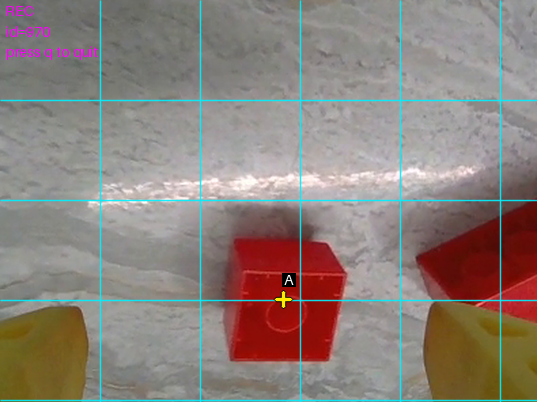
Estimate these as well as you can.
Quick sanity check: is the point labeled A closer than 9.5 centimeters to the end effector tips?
yep

